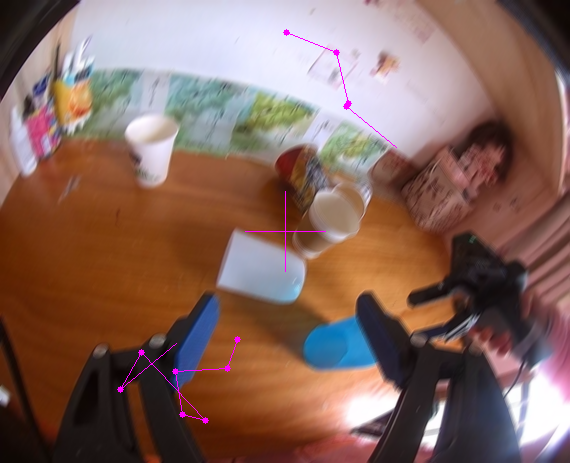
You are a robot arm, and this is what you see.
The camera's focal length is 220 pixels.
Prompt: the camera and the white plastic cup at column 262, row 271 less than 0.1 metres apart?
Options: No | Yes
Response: No

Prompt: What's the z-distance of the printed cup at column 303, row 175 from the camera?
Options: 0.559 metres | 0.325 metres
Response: 0.325 metres

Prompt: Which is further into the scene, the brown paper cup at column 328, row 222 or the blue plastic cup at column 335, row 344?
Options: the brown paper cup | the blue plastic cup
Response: the brown paper cup

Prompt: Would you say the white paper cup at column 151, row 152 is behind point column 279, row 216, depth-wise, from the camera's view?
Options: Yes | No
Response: No

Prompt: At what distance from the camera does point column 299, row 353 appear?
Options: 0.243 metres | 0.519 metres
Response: 0.243 metres

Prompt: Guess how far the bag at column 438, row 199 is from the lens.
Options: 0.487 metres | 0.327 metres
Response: 0.487 metres

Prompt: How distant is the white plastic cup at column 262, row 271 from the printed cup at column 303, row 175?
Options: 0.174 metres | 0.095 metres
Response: 0.174 metres

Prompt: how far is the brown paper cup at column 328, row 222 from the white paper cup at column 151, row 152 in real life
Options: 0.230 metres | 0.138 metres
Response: 0.230 metres

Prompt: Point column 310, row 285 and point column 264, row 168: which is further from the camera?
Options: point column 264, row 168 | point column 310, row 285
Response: point column 264, row 168

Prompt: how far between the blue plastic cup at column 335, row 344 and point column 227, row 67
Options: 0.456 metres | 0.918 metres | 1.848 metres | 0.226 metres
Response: 0.456 metres

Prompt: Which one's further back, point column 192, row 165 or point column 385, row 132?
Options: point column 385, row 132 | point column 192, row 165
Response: point column 385, row 132

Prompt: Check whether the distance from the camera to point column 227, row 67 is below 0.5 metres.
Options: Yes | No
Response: Yes

